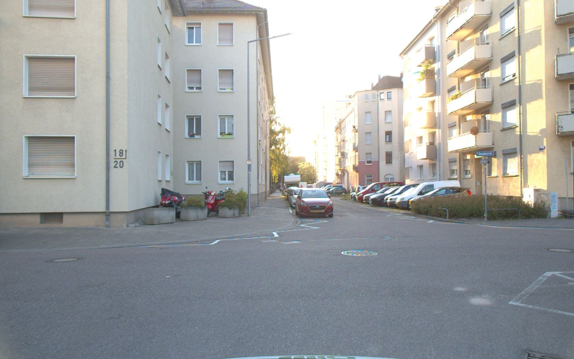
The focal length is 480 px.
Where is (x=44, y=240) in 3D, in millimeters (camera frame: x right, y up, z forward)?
(-7847, -1953, 15339)

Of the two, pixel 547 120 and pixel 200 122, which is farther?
pixel 200 122

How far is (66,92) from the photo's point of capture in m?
17.7

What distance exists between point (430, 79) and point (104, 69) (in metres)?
32.7

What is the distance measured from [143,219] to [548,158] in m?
20.9

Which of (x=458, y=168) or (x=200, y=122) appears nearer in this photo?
(x=200, y=122)

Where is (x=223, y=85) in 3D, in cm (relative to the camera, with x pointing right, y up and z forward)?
(-493, 623, 3472)

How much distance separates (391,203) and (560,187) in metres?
11.7

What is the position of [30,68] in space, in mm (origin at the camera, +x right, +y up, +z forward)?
(-9479, 3759, 17535)

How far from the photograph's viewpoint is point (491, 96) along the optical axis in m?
32.4

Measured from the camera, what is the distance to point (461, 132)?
1375 inches

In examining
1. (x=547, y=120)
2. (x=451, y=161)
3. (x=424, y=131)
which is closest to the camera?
(x=547, y=120)

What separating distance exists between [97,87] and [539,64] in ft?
74.7

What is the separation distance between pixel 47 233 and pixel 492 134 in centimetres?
2722

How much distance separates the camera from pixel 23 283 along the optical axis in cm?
775

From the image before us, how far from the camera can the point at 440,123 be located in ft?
139

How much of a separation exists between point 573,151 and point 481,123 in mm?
7559

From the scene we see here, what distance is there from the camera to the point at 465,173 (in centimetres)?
3774

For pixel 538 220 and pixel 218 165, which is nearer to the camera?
pixel 538 220

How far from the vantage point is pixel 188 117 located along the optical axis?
1351 inches

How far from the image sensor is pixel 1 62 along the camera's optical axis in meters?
17.2

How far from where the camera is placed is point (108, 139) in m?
17.4

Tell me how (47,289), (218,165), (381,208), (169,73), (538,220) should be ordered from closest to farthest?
1. (47,289)
2. (538,220)
3. (169,73)
4. (218,165)
5. (381,208)
